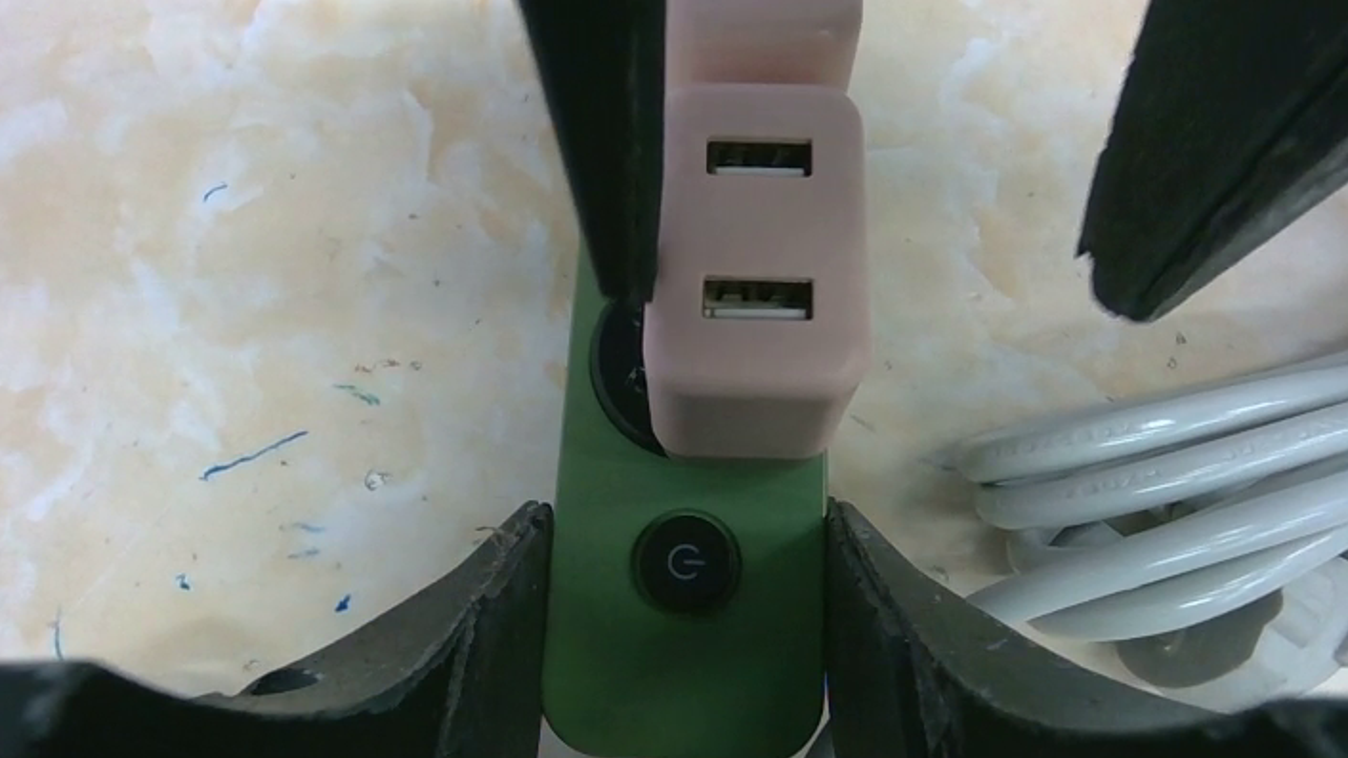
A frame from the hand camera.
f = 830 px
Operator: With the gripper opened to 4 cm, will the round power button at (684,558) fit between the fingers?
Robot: Yes.
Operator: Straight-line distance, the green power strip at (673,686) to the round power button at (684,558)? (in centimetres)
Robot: Close to 2.0 cm.
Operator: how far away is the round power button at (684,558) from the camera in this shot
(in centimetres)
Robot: Roughly 13.1 cm from the viewpoint.
